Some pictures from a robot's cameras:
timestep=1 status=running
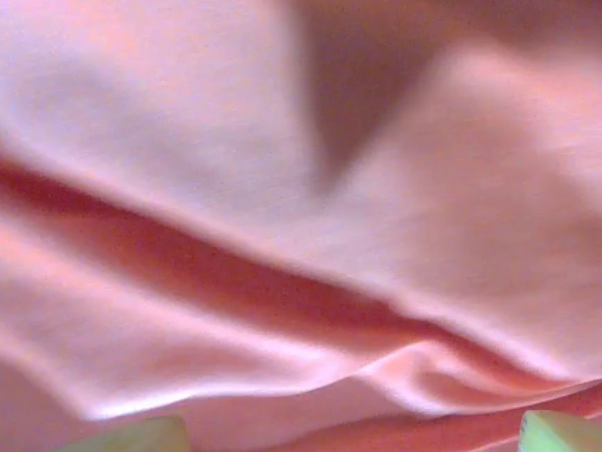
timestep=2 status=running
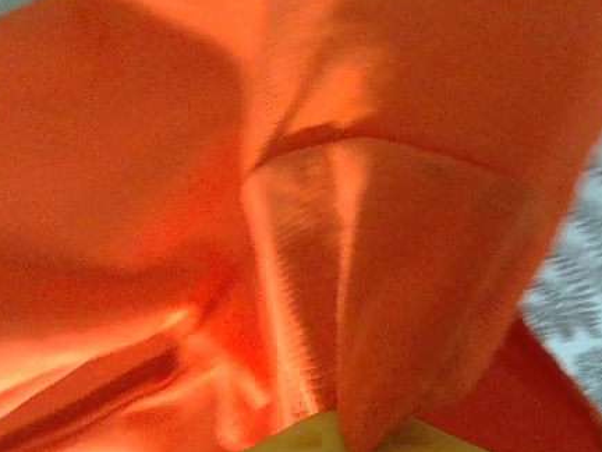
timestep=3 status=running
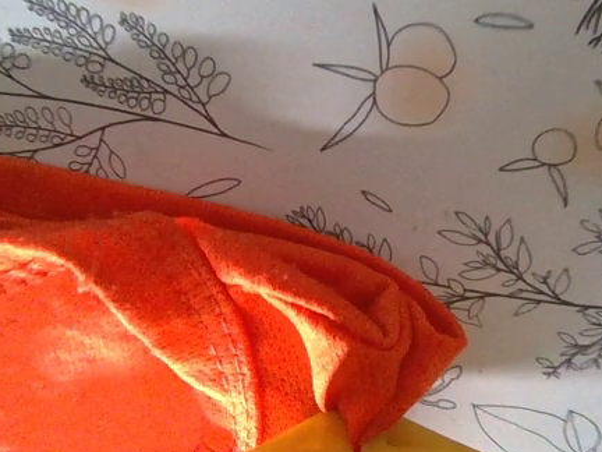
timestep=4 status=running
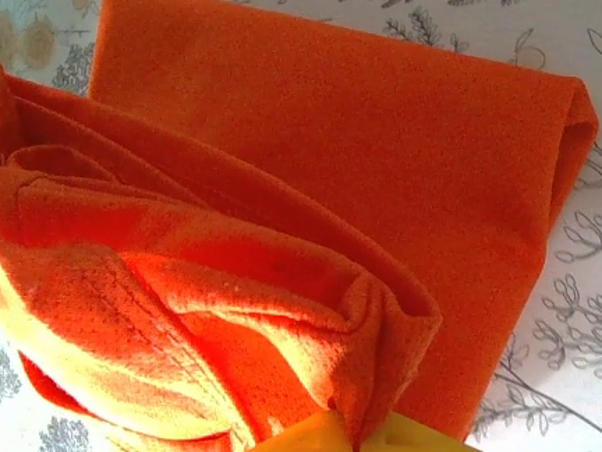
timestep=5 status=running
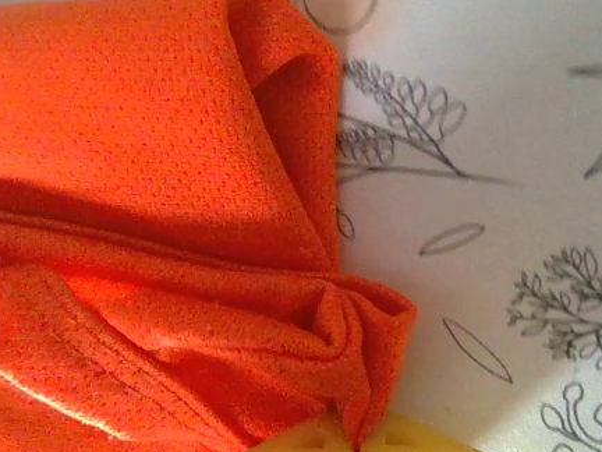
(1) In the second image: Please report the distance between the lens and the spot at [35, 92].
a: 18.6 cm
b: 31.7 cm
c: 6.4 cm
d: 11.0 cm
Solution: a
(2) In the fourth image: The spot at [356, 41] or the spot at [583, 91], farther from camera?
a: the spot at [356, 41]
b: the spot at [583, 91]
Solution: a
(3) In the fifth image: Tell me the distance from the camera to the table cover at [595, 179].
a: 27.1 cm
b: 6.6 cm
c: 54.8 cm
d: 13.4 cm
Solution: b
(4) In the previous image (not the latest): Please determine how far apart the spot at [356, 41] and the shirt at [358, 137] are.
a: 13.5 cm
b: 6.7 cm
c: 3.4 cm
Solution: c
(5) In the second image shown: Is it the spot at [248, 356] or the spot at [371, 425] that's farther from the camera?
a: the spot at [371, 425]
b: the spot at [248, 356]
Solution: b
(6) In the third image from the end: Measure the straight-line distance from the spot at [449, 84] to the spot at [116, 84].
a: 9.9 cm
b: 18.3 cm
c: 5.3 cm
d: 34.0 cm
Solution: c
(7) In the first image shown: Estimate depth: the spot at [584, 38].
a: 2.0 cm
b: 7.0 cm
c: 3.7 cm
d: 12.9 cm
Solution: d
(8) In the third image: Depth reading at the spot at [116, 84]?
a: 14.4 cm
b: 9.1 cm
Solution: b
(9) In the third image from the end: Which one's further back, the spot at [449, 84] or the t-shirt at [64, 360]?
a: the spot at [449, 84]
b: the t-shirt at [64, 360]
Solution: b
